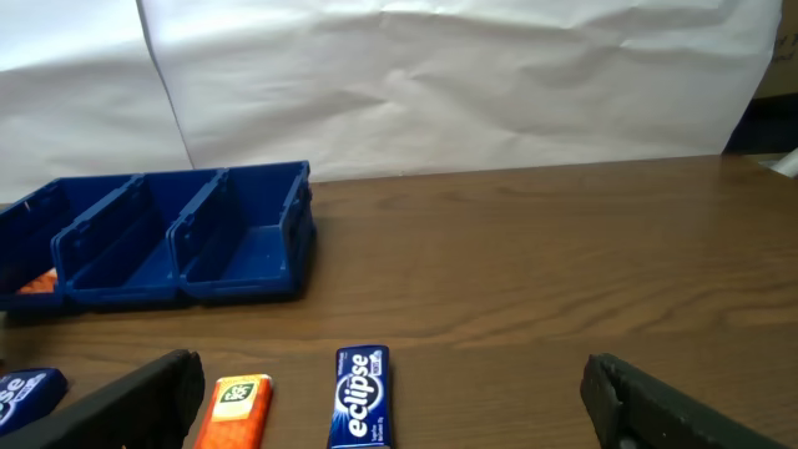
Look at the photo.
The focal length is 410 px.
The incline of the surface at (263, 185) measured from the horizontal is 88 deg.
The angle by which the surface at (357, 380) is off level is 1 deg.
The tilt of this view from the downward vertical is 60 deg.
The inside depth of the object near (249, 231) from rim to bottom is 77 millimeters.
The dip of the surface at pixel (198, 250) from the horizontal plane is 85 deg.
